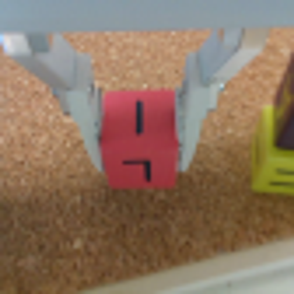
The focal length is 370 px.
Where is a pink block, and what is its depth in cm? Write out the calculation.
Position in the image: (138, 145)
Edges: (103, 140), (176, 140)
Size in the image = 176 - 103 = 73 px
Physical size ≈ 3.4 cm
Distance from the camera = focal length × physical size / size in the image = 370 × 3.4 / 73 = 17.2 cm
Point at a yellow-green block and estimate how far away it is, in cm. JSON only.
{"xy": [274, 166], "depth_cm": 17.9}
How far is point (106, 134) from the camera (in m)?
0.17
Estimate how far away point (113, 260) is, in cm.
18.7
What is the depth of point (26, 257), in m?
0.19
